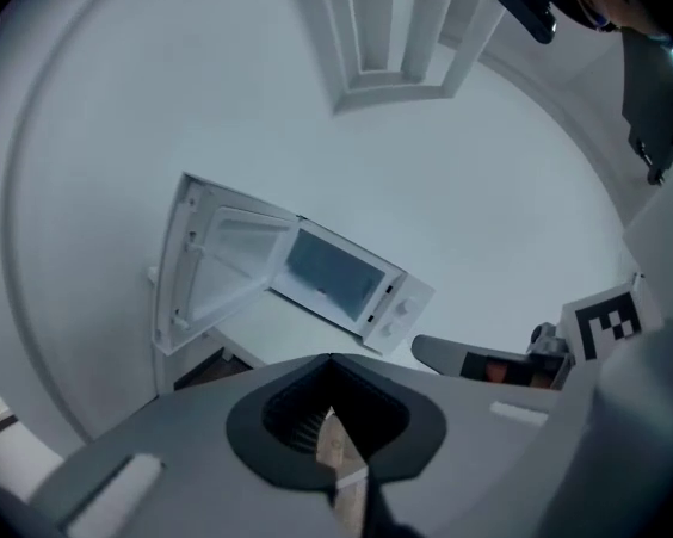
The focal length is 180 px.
Input: I'd like to know which is nearer the camera: the point at (205, 274) or the point at (290, 196).
A. the point at (205, 274)
B. the point at (290, 196)
Output: A
Input: Which is more close to camera, the point at (353, 317) or the point at (303, 118)?
A. the point at (353, 317)
B. the point at (303, 118)
Output: A
Input: closer to camera: the point at (387, 283) or the point at (335, 228)?
A. the point at (335, 228)
B. the point at (387, 283)
Output: B
Input: Give the depth of the point at (407, 253) relative to the camera.
A. 31.7 centimeters
B. 19.8 centimeters
C. 81.0 centimeters
D. 50.7 centimeters
Output: C
Input: Length of the straight line joining the point at (303, 118) and the point at (290, 196)?
A. 35.8 centimeters
B. 50.7 centimeters
Output: A
